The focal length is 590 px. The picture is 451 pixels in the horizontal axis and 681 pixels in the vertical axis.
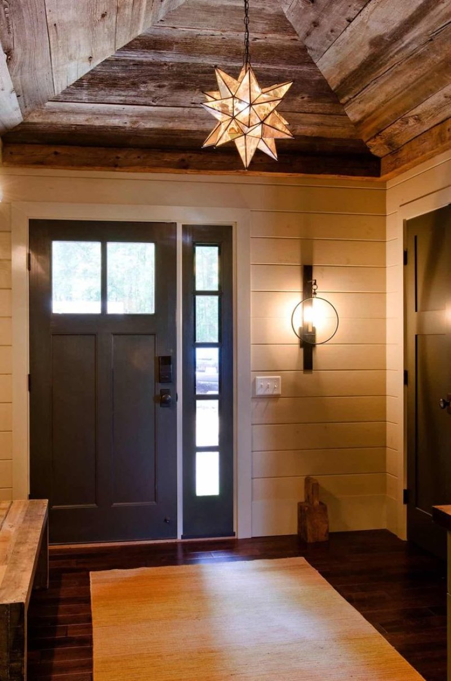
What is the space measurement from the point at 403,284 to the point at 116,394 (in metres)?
1.99

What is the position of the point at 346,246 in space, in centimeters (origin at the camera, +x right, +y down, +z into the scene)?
(83, -64, 404)

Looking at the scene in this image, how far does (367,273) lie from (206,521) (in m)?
1.98

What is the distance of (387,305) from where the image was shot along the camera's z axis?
13.4 ft

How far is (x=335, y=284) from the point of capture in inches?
158

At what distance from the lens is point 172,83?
10.6ft

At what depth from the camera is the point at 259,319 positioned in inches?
154

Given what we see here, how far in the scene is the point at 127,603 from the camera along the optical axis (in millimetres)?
2885

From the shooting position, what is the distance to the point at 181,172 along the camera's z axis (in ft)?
12.5

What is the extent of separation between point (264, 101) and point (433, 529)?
2.63 m

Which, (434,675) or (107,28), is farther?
(107,28)

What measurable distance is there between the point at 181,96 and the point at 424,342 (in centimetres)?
204

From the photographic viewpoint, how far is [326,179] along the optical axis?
13.1 ft

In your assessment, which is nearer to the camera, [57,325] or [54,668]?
[54,668]

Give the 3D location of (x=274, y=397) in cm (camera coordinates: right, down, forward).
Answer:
(33, 38, 393)

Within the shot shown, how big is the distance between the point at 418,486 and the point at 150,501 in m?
1.69

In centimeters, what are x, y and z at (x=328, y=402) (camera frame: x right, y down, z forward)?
(70, 42, 400)

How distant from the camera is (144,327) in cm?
378

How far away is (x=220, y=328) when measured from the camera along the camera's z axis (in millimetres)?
3893

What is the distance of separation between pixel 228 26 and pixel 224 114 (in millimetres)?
919

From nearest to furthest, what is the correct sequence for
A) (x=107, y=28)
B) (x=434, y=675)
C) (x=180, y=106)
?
(x=434, y=675) → (x=107, y=28) → (x=180, y=106)

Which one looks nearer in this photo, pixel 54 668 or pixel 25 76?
pixel 54 668

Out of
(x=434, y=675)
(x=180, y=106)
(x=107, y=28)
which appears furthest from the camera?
(x=180, y=106)
